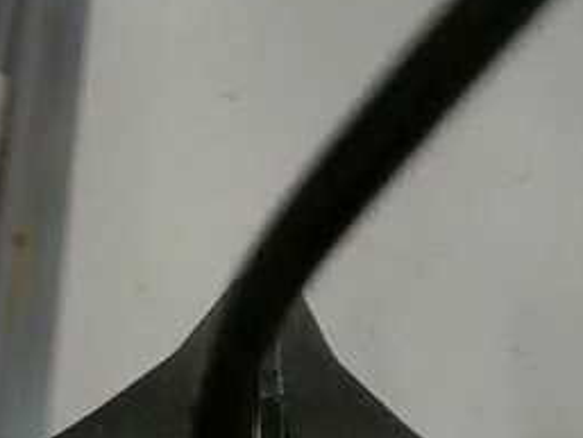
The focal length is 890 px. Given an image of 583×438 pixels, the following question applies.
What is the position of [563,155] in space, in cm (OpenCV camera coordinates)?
(11.3, -2.7, 36.7)

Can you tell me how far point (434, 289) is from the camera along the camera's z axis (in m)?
0.352

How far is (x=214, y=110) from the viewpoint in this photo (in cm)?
41.0

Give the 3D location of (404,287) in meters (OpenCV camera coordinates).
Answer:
(0.045, 0.027, 0.355)

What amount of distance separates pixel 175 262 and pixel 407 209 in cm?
10.0

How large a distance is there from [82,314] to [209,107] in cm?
11.0

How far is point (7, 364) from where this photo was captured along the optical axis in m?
0.373

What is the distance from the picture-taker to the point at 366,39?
0.411m

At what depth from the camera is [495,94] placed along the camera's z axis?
0.386 meters

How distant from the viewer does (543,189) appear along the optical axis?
0.362 m

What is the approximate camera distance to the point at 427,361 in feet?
1.117

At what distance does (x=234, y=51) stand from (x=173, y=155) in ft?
0.199

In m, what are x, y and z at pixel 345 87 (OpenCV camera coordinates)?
(0.025, -0.060, 0.402)

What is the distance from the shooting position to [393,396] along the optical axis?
0.337m

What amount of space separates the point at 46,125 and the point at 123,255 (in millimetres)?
85

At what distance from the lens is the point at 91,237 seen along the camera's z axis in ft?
1.289

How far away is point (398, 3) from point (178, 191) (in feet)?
0.448
